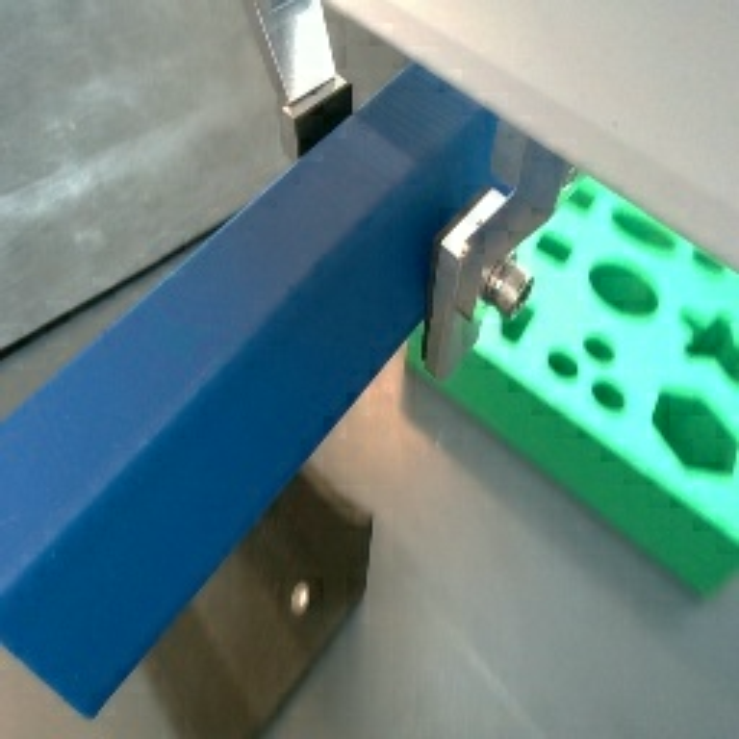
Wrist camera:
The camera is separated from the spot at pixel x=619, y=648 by 261 millimetres.
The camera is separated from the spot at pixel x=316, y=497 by 243 millimetres.
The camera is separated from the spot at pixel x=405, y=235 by 127 millimetres.
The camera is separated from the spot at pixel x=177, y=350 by 102 millimetres.
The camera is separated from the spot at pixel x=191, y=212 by 419 millimetres.
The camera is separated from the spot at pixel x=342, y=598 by 260 millimetres.
